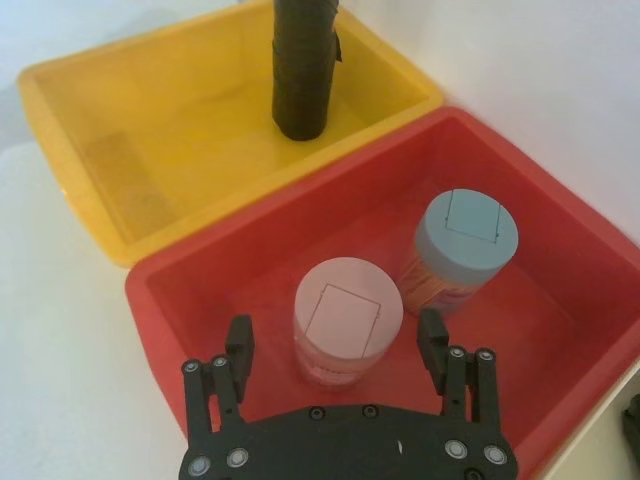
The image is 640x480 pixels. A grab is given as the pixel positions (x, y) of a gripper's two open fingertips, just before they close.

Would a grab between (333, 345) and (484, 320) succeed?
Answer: No

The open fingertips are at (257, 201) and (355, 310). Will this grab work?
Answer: No

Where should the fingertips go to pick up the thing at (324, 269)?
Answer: [[277, 305], [409, 349]]

